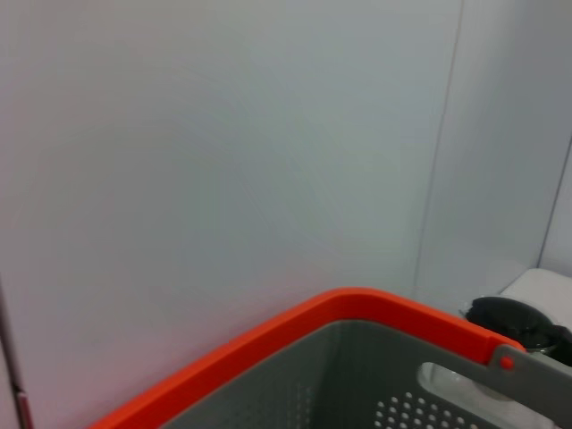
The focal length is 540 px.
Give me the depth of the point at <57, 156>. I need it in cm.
Around 25.0 cm.
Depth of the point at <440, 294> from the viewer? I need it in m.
I'd estimate 0.631 m.
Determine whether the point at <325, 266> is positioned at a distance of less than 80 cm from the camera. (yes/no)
Yes.
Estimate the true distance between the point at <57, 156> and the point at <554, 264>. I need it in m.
Close to 0.812 m.
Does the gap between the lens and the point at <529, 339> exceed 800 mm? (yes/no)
No.
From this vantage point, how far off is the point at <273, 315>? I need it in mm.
Looks like 408 mm.
